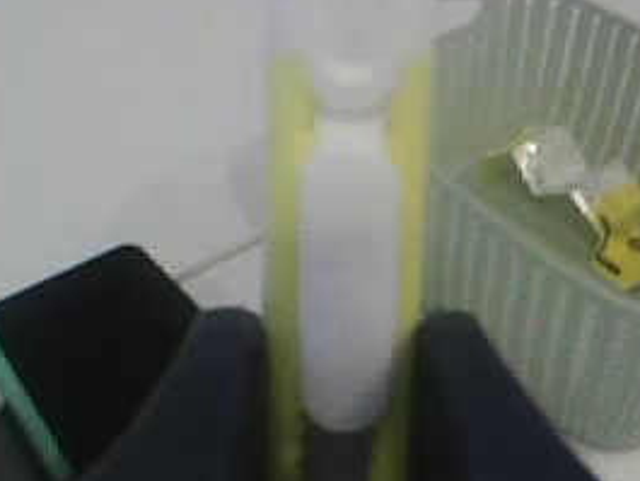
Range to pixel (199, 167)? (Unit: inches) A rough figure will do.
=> The image puts pixel (199, 167) at a depth of 24 inches.
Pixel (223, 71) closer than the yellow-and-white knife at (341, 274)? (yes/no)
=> no
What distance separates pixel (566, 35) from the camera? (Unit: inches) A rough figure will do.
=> Pixel (566, 35) is at a depth of 23 inches.
